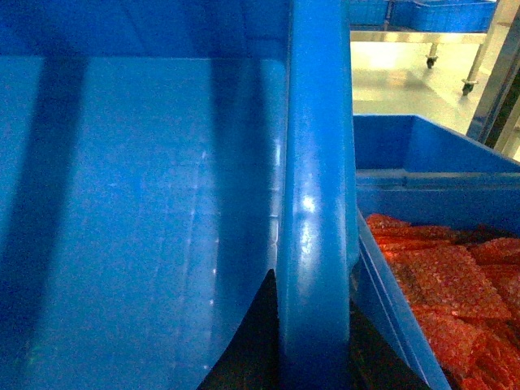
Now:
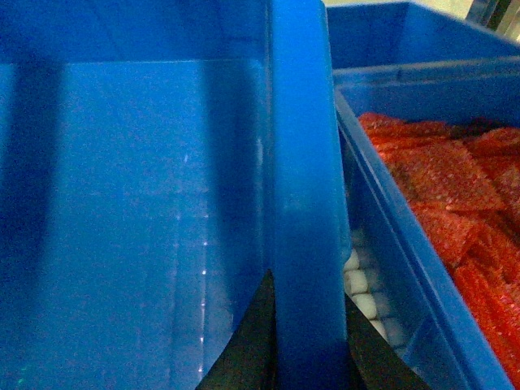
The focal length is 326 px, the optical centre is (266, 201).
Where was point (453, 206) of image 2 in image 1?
[459, 312]
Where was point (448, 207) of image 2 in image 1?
[454, 312]
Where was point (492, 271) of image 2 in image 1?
[502, 387]
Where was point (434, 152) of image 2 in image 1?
[439, 255]
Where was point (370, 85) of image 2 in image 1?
[377, 189]
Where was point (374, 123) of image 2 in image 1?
[381, 224]
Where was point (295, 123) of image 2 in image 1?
moved
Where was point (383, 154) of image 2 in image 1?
[389, 254]
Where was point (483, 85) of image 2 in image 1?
[483, 196]
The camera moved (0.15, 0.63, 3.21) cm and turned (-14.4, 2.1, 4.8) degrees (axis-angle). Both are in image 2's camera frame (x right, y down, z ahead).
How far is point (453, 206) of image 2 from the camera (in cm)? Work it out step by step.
Match in image 1: (459, 312)
Lens distortion: small
Corrected for the turn = (459, 312) rotated by (14.4, -2.1, -4.8) degrees = (440, 210)
Shift in x = 440 - 453 = -13 px
Pixels from centre = 440 - 266 = 174 px
Depth = (focal length · move right - pixels from centre · move ahead) / shift = (326 · 0.15 - 174 · 3.21) / (-13) = (48.9 - 558.54) / (-13) = -509.64 / (-13) = 39.2 cm
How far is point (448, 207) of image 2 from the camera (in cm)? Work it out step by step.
Match in image 1: (454, 312)
Lens distortion: small
Corrected for the turn = (454, 312) rotated by (14.4, -2.1, -4.8) degrees = (435, 211)
Shift in x = 435 - 448 = -13 px
Pixels from centre = 435 - 266 = 169 px
Depth = (focal length · move right - pixels from centre · move ahead) / shift = (326 · 0.15 - 169 · 3.21) / (-13) = (48.9 - 542.49) / (-13) = -493.59 / (-13) = 38.0 cm
